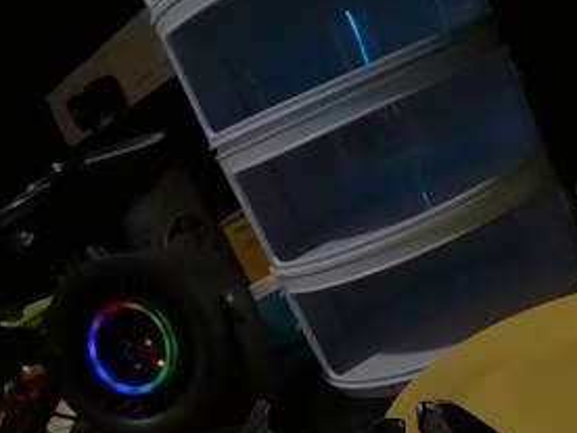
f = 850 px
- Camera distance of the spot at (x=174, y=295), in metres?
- The depth is 0.618 m.
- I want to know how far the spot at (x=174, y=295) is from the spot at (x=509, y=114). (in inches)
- Roughly 10.7 in.
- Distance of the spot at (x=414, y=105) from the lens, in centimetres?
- 58.9 cm.
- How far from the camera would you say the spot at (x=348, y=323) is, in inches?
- The camera is 24.7 in from the spot at (x=348, y=323).
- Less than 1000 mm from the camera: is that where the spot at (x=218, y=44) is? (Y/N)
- Y
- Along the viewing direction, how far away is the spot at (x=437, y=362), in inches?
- Approximately 21.2 in.
